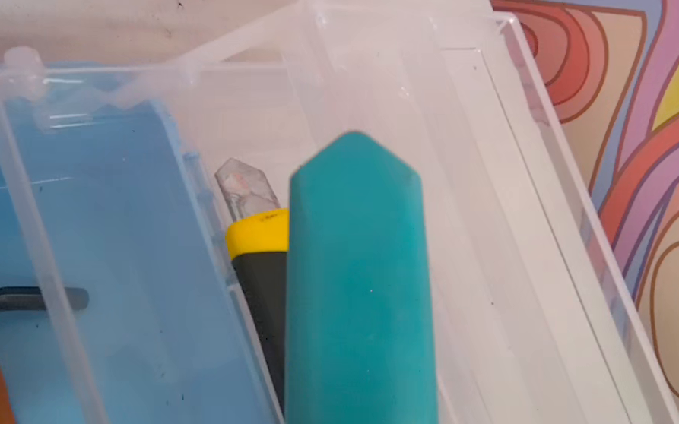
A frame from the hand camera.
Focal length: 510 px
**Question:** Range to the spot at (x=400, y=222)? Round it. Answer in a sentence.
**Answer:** The depth is 0.09 metres.

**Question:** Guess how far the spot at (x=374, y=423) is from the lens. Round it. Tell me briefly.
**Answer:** 0.08 metres, roughly.

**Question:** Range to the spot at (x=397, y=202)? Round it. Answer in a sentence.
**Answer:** That's 0.09 metres.

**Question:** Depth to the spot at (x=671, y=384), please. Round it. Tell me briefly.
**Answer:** 0.48 metres from the camera.

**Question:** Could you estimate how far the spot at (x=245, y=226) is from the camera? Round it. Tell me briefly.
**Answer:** Depth: 0.18 metres.

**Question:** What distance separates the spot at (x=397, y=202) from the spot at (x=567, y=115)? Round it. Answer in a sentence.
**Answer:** That's roughly 0.51 metres.

